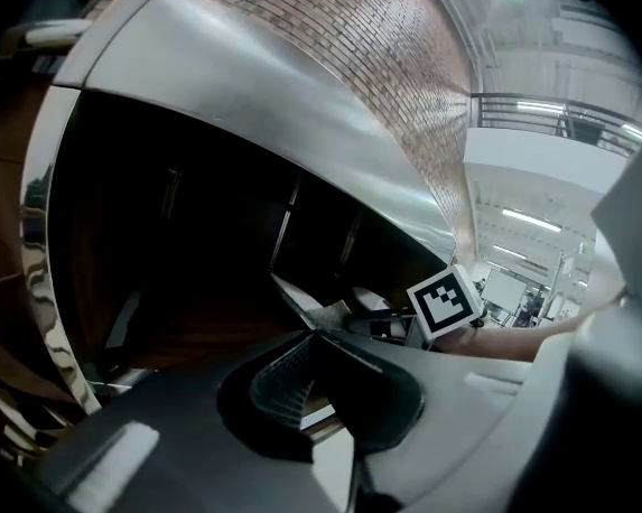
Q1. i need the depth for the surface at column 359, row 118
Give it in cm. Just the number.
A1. 10.9

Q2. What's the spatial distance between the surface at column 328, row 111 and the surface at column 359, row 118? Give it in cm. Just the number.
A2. 3.1

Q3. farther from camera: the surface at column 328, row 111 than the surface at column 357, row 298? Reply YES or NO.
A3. NO.

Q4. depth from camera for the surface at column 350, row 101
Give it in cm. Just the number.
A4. 9.9

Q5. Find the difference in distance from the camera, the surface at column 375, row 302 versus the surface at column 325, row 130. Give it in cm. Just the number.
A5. 42.5

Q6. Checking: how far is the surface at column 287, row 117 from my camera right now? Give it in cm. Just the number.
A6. 8.1

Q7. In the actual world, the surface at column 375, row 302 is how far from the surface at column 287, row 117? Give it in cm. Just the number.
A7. 53.5

